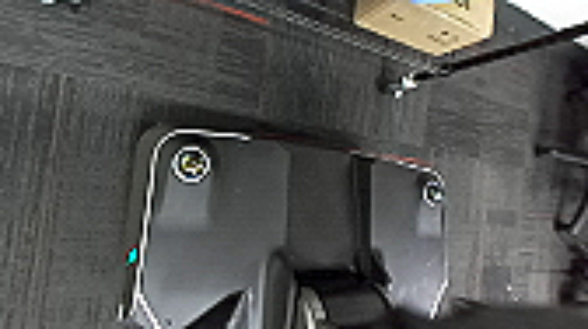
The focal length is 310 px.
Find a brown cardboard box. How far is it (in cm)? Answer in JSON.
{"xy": [425, 19], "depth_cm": 65.1}
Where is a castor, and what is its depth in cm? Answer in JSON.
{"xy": [397, 82], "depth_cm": 95.4}
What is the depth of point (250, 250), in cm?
51.0
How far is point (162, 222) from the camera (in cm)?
45.8
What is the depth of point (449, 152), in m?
1.172
